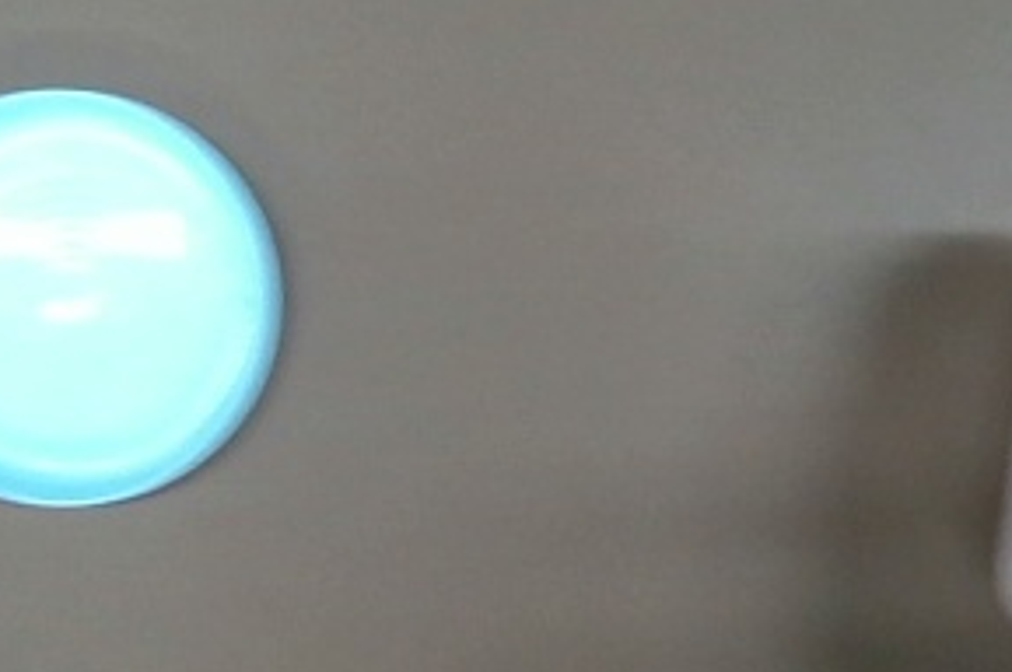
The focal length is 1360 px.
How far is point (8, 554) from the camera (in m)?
0.63
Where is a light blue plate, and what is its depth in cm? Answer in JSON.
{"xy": [64, 306], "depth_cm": 61.7}
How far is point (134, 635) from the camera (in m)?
0.64
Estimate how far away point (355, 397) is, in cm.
63.8
